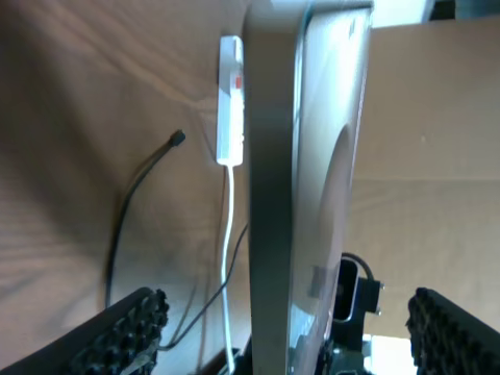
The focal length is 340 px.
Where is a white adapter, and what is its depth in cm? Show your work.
Position in the image: (230, 56)
Endpoints: (230, 35), (230, 166)
Size in pixels = 166 − 35 = 131 px
Physical size ≈ 20.5 cm
Depth = focal length × physical size / size in pixels = 340 × 20.5 / 131 = 53.2 cm
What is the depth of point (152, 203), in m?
0.384
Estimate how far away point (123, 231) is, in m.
0.341
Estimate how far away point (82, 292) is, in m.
0.294
